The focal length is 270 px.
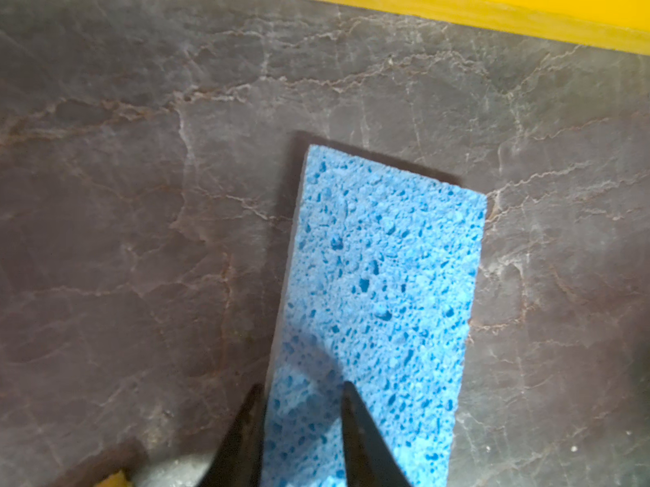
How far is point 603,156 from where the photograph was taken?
15.3 cm

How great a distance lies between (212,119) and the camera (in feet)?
0.317

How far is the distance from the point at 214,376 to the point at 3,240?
7.9 cm

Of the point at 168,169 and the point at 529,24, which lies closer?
the point at 168,169

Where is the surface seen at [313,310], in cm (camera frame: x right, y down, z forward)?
(-0.4, 2.2, 9.4)

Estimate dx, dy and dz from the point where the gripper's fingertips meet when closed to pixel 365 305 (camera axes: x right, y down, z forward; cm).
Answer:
(2.2, -2.9, 0.5)

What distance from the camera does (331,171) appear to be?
0.321ft

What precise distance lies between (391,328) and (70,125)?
0.128m

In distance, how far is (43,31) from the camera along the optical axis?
3.18 inches

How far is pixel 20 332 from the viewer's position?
0.080 meters

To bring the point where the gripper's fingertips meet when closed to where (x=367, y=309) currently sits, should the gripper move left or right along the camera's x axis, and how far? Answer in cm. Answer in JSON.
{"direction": "right", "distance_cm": 2.3}

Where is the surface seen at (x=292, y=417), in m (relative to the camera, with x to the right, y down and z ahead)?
(-0.011, 0.054, 0.091)

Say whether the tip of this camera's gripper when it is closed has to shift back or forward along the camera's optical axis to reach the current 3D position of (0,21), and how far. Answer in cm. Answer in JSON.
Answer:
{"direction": "back", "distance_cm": 1.8}

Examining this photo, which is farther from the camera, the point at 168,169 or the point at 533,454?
the point at 533,454

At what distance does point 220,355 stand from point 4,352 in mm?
66

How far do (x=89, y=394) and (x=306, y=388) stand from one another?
73 mm

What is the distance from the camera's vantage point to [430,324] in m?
0.108

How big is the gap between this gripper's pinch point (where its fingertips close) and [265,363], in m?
0.019

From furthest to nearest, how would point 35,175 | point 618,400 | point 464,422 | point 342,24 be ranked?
1. point 618,400
2. point 464,422
3. point 342,24
4. point 35,175

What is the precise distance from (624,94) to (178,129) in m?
0.222

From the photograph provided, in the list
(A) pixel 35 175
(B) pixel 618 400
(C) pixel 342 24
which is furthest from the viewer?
(B) pixel 618 400

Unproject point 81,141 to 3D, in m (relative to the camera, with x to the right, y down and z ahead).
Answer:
(-0.081, -0.032, 0.084)

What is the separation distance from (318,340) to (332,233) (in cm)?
3.5

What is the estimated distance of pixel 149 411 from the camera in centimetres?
9.2

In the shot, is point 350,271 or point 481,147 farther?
point 481,147

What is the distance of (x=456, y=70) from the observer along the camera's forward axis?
0.415 ft

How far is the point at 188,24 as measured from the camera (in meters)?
0.094
